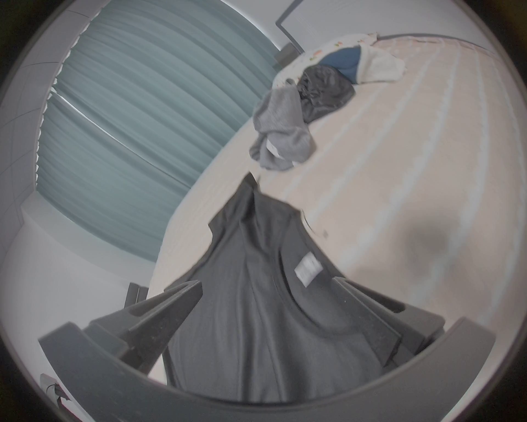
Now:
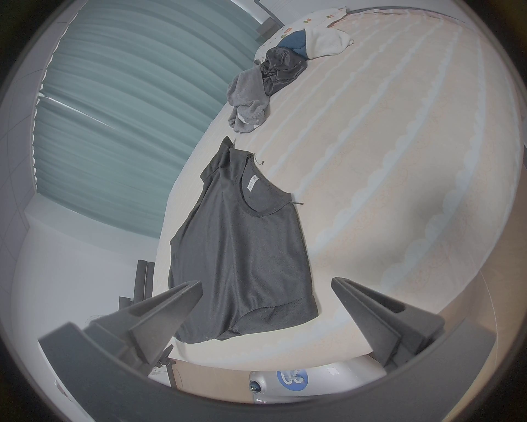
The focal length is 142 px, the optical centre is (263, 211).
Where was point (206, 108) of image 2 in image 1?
[216, 133]
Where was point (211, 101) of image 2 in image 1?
[222, 126]
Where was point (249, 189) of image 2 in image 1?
[303, 280]
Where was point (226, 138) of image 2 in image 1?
[249, 174]
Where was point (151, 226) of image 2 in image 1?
[147, 248]
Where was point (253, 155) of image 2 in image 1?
[300, 213]
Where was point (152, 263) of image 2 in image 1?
[145, 288]
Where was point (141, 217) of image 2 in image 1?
[137, 237]
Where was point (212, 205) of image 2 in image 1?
[226, 274]
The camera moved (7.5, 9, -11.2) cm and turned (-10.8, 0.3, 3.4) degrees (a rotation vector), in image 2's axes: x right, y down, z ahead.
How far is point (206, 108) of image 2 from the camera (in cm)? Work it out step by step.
In image 1: (216, 133)
Lens distortion: too large to triangulate
Depth by eye ≈ 118.5 cm
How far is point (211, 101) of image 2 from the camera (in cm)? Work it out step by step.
In image 1: (222, 126)
Lens distortion: too large to triangulate
Depth by eye ≈ 114.7 cm
